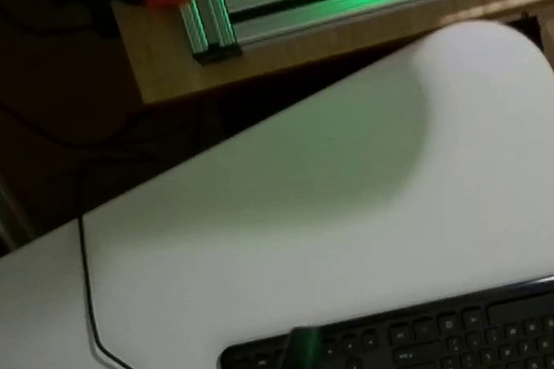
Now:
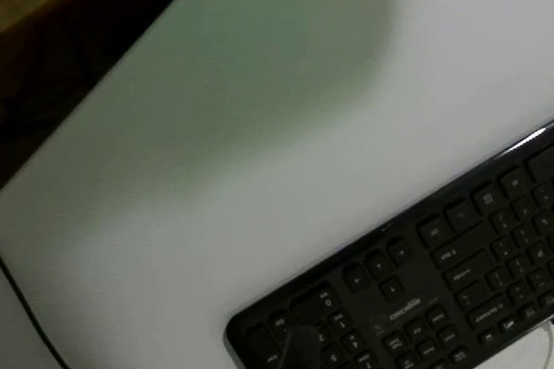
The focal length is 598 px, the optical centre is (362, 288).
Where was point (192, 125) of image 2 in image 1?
[251, 201]
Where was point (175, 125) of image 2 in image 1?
[239, 198]
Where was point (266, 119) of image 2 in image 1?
[305, 214]
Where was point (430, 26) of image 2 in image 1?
[444, 187]
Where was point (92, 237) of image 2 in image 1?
[152, 255]
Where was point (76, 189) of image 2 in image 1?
[154, 219]
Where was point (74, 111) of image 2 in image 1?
[174, 166]
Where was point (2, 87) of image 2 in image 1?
[127, 100]
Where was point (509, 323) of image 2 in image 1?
out of view
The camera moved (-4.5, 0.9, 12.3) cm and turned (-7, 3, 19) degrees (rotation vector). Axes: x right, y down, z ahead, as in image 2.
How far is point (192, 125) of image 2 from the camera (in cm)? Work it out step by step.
Same point in image 1: (251, 201)
Lens distortion: small
Corrected for the turn = (251, 201) rotated by (7, -3, -19) degrees = (181, 173)
Parallax in y = 173 - 125 = 48 px
Pixels from centre = 173 - 288 = -115 px
Depth = (focal length · move down - pixels from centre · move ahead) / parallax = (598 · 0.9 - (-115) · 12.3) / 48 = (538.2 - (-1414.5)) / 48 = 1952.7 / 48 = 40.7 cm
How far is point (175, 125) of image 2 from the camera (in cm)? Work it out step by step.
Same point in image 1: (239, 198)
Lens distortion: small
Corrected for the turn = (239, 198) rotated by (7, -3, -19) degrees = (168, 174)
Parallax in y = 174 - 125 = 49 px
Pixels from centre = 174 - 288 = -114 px
Depth = (focal length · move down - pixels from centre · move ahead) / parallax = (598 · 0.9 - (-114) · 12.3) / 49 = (538.2 - (-1402.2)) / 49 = 1940.4 / 49 = 39.6 cm
